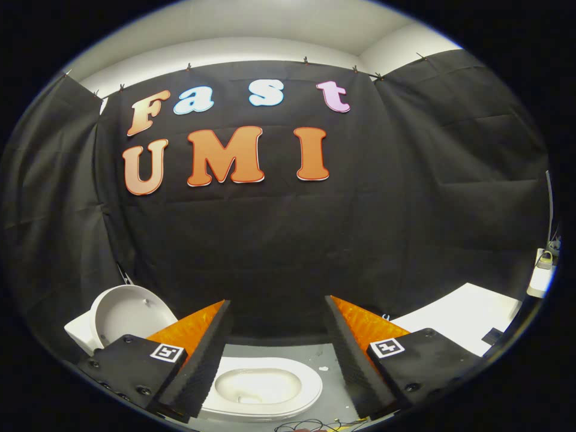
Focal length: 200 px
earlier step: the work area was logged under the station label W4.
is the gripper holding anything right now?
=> no, its fingers are open with nothing between them.
So how far is the spot at (x=329, y=104) from the grey floor located at (x=329, y=359), in cm? No need to be exact.
=> 177 centimeters
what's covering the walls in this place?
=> the walls are covered with black cloth or curtains.
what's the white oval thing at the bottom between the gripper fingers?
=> it looks like a toilet bowl.
How far away from the viewer does the grey floor located at (x=329, y=359) sit, in cm? No need to be exact.
=> 87 centimeters
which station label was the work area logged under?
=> station W4
